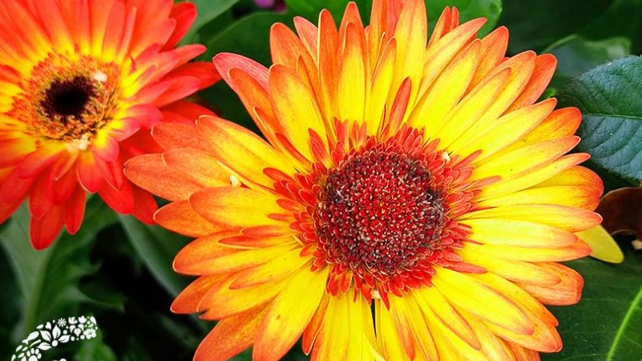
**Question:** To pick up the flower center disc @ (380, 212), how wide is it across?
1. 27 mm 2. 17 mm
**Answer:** 1. 27 mm

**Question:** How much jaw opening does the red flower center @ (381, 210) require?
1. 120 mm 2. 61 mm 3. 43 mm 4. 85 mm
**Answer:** 3. 43 mm

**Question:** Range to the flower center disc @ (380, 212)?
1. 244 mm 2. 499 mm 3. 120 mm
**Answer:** 1. 244 mm

